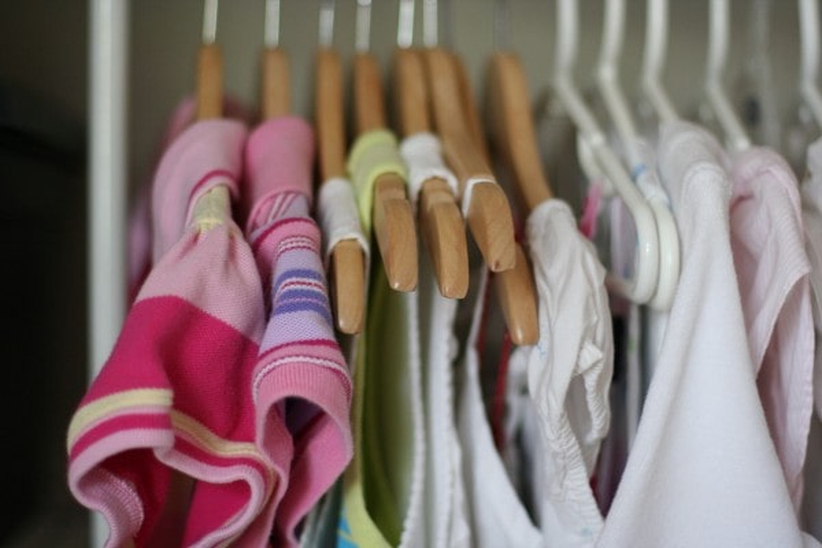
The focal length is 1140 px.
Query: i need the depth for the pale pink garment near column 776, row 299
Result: 21.4 inches
